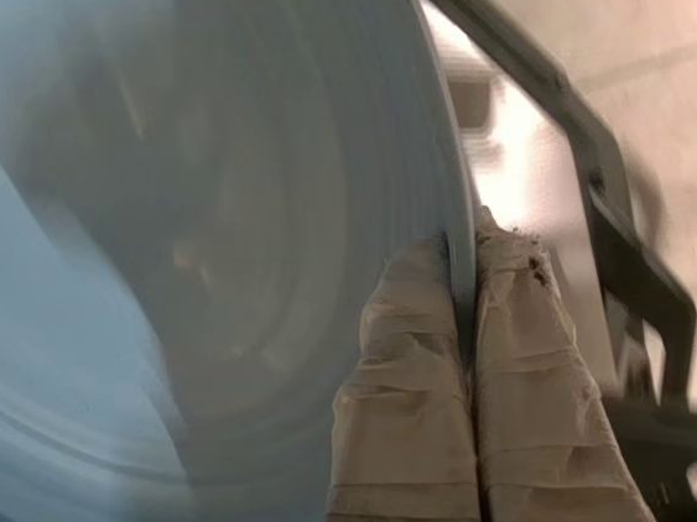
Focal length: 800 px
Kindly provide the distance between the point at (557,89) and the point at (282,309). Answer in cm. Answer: My estimate is 33.0 centimeters.
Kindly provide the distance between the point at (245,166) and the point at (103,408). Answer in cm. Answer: My estimate is 7.7 centimeters.
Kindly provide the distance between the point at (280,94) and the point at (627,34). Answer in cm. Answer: My estimate is 54.2 centimeters.
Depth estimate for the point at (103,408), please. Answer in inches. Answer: I'd estimate 7.8 inches.
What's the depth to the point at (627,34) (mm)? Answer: Close to 617 millimeters.
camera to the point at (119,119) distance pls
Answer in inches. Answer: 6.8 inches from the camera.
